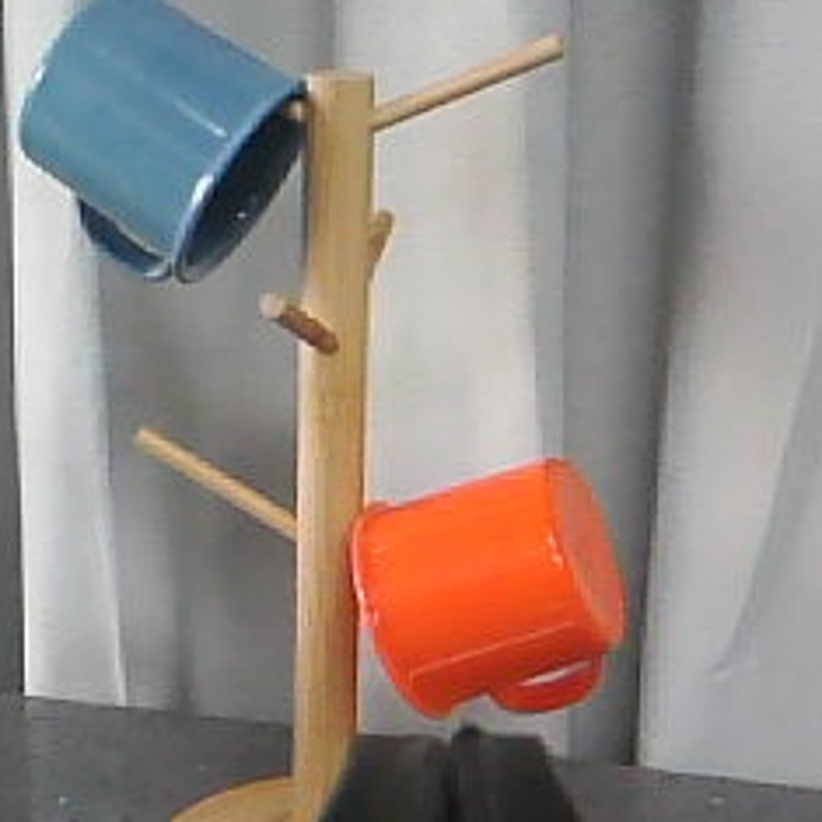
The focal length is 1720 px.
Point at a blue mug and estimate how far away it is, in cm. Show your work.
Position in the image: (166, 127)
Endpoints: (40, 72), (266, 205)
Apparent size = √((266 - 40)² + (205 - 72)²) = 262 px
Actual size ≈ 8.1 cm
Depth = focal length · actual size / apparent size = 1720 · 8.1 / 262 = 53.2 cm
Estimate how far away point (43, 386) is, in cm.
71.4
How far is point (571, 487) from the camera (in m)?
0.569
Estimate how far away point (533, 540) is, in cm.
54.3
